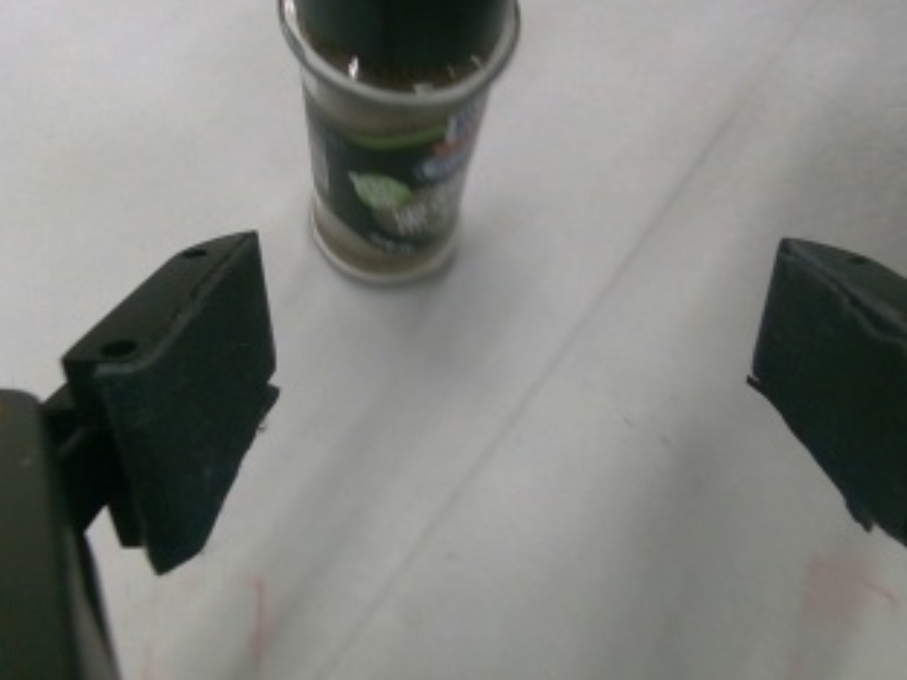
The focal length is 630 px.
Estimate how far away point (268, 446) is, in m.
0.153
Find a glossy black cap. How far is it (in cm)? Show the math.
Pixel: (405, 24)
Opposite edges: (303, 26), (504, 26)
Size in the image = 504 - 303 = 201 px
Physical size ≈ 3.3 cm
Depth = focal length · physical size / size in the image = 630 · 3.3 / 201 = 10.3 cm
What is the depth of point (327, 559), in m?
0.145
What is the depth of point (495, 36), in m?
0.105
